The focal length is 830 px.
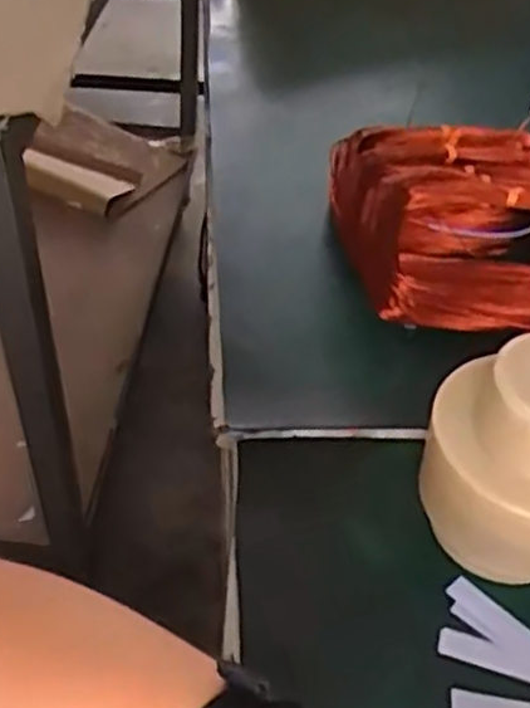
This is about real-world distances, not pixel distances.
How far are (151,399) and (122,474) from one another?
158 mm

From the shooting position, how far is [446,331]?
0.610m

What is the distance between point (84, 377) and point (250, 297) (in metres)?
0.668

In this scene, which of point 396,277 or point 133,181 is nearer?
point 396,277

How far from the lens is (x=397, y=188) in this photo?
616 mm

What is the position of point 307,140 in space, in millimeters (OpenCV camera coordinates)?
(40, -204, 803)

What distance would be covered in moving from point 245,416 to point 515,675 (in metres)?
0.217

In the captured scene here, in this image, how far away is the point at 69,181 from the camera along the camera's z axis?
1.696 meters

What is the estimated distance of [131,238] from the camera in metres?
1.597

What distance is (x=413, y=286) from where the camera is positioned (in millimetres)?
611

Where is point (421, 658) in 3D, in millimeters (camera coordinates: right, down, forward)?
(83, 163, 440)

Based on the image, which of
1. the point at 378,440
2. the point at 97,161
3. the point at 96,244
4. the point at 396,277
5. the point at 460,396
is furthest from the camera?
the point at 97,161

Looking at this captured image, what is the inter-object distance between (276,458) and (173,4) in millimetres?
2156

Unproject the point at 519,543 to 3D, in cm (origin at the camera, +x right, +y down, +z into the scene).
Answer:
(12.8, 9.6, 41.9)

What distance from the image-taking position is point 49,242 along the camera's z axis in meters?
1.590

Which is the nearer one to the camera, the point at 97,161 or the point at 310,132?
the point at 310,132

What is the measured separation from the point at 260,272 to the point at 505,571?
306mm

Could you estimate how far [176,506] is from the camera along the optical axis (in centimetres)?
142.7

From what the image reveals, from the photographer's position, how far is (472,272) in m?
0.635

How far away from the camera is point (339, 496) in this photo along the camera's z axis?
512mm

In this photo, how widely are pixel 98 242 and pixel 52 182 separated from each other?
0.586ft

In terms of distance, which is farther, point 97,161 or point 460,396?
point 97,161

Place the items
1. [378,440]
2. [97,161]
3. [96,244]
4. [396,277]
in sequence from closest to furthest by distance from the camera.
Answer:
[378,440] → [396,277] → [96,244] → [97,161]
